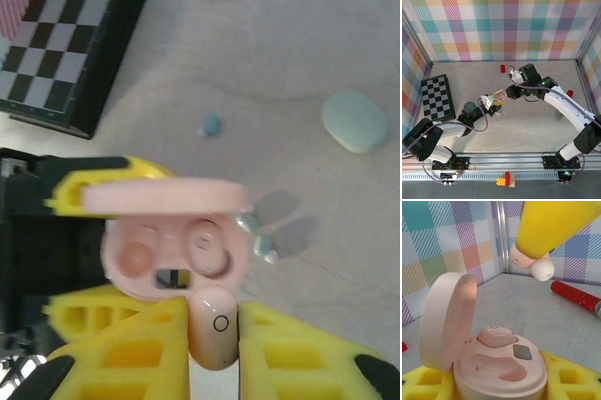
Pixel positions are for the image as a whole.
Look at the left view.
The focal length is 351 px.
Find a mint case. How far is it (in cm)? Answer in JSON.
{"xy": [355, 122], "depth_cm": 29.9}
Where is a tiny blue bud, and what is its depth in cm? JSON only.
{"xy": [211, 126], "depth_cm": 37.4}
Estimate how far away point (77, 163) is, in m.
0.152
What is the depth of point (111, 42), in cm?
44.3
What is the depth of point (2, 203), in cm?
15.7
